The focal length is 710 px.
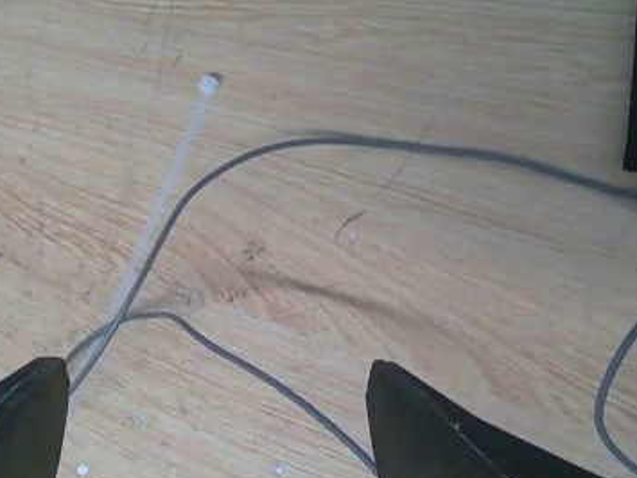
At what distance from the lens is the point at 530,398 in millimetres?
263

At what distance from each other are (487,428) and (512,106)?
0.676ft

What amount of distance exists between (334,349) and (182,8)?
0.180 m

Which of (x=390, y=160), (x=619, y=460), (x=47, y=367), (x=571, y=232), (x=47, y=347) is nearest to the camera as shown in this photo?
(x=47, y=367)

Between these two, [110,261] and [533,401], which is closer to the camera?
[533,401]

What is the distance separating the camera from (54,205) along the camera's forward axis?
1.097 ft

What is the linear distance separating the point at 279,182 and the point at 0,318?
0.501 ft

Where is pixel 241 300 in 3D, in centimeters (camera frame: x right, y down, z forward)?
(-3.3, 2.7, 29.9)

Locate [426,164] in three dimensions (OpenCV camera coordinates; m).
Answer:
(0.042, -0.029, 0.293)

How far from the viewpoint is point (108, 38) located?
34.8cm

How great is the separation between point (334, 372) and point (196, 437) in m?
0.066

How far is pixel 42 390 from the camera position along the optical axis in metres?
0.123

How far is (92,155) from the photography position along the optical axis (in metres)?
0.335

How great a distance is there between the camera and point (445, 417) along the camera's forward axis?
108mm

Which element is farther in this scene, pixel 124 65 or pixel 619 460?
pixel 124 65

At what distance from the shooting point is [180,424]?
293 mm

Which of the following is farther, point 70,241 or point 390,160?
point 70,241

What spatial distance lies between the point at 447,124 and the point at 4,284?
220 mm

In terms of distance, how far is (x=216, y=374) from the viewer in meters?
0.294

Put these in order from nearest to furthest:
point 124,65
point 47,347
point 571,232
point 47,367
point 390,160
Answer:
point 47,367 < point 571,232 < point 390,160 < point 47,347 < point 124,65

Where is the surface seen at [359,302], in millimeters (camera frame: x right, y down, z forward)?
(16, 26, 286)

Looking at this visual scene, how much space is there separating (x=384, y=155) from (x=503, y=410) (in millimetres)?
111

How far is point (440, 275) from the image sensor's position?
281 millimetres
